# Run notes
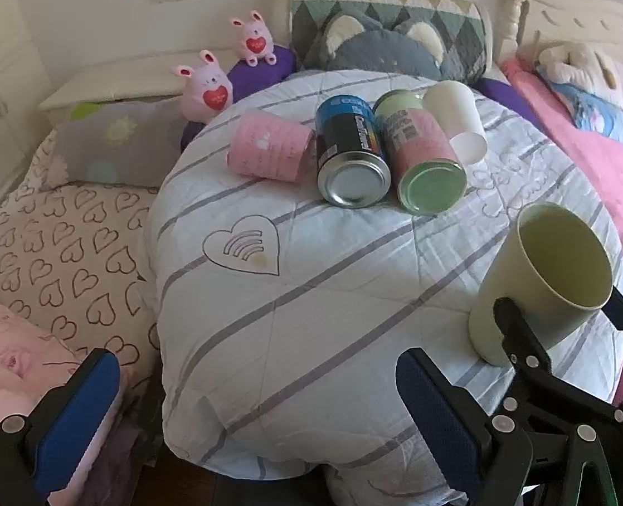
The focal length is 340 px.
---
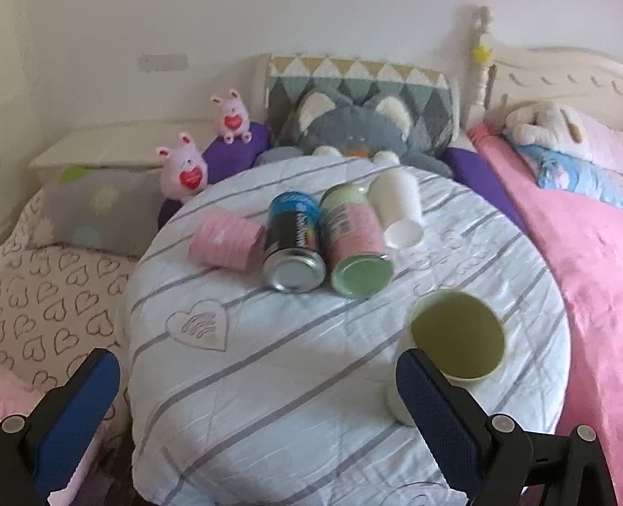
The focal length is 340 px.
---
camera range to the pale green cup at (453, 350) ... 9.9 inches
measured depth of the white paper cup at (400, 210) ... 16.1 inches
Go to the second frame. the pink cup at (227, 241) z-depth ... 14.0 inches
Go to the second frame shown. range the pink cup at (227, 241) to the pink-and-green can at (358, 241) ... 5.4 inches
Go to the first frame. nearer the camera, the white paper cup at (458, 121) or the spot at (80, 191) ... the white paper cup at (458, 121)
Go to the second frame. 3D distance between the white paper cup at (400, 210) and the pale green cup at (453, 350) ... 8.0 inches
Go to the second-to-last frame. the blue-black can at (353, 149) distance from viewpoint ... 10.6 inches
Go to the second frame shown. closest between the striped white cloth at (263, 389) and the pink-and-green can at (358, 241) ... the striped white cloth
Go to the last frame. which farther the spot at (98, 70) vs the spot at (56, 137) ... the spot at (56, 137)
